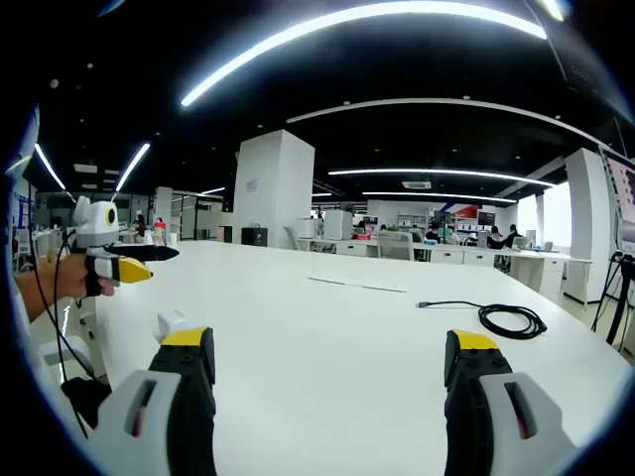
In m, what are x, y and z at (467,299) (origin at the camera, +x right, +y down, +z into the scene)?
(0.341, 0.142, 0.415)

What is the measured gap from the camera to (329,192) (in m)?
5.322

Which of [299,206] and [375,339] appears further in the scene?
[299,206]

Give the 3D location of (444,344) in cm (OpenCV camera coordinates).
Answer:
(16.3, 14.6, 23.7)

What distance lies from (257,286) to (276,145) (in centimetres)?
323.5

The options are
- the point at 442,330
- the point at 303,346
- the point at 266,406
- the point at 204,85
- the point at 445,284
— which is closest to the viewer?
the point at 266,406

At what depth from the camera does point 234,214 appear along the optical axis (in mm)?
3553

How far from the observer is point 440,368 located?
0.185m

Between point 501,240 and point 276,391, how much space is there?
3732mm

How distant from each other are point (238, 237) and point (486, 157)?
5224mm

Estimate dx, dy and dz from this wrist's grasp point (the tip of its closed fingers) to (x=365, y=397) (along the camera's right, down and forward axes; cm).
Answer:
(2.4, 9.0, 2.7)

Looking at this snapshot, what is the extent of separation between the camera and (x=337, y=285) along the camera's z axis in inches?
22.47

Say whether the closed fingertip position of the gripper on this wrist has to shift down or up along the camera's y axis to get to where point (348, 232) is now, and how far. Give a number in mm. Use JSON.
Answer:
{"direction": "up", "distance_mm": 183}

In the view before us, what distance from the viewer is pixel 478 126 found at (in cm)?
232.5

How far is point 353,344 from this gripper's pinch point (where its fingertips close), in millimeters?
158

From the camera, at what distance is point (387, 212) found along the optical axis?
5.293 meters

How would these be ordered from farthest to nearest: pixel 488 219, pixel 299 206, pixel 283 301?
pixel 488 219 → pixel 299 206 → pixel 283 301

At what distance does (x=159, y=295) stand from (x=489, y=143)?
4.507 m

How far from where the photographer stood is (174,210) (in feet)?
17.213

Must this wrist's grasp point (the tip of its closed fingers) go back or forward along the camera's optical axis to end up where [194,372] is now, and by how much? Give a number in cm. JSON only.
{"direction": "back", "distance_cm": 6.9}

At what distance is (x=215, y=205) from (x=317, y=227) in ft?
12.943

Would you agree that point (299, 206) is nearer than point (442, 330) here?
No

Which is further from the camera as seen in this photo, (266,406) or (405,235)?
(405,235)

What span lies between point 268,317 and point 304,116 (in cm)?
327.5

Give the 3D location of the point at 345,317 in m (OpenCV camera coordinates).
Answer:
(0.031, 0.134, 0.351)

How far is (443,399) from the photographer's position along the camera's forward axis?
0.134 meters

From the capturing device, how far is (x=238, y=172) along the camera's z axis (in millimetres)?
3521
